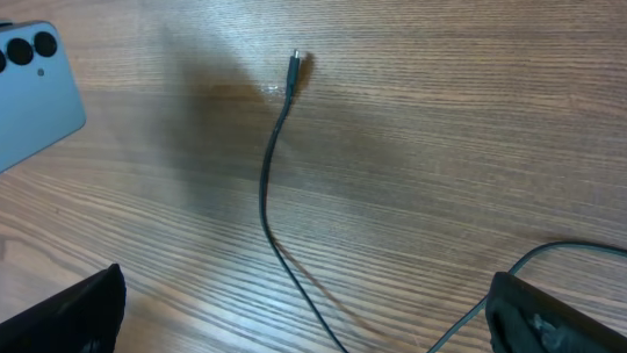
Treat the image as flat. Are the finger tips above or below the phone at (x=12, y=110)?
In the image, the finger tips are below the phone at (x=12, y=110).
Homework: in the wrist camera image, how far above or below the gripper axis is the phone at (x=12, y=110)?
Go 0.007 m up.
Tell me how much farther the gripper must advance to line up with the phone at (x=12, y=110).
About 0.122 m.
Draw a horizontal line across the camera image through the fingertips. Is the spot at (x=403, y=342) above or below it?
In the camera image, the spot at (x=403, y=342) is below the fingertips.
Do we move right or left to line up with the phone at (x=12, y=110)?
Hmm, left.
